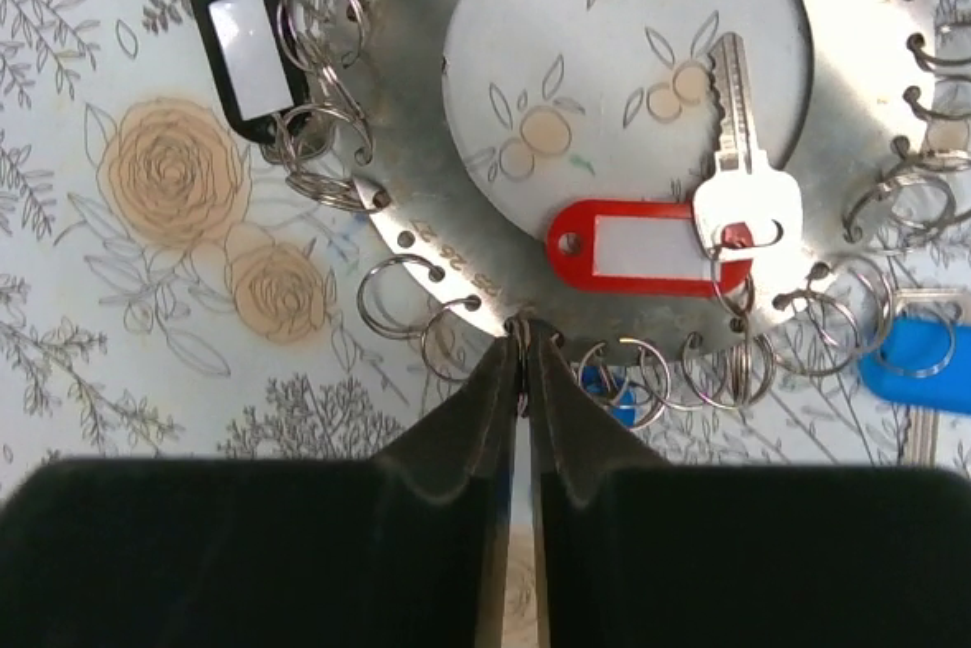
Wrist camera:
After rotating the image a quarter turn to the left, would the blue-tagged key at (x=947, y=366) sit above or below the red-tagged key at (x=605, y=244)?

Above

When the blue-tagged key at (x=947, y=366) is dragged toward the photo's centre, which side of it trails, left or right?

Right

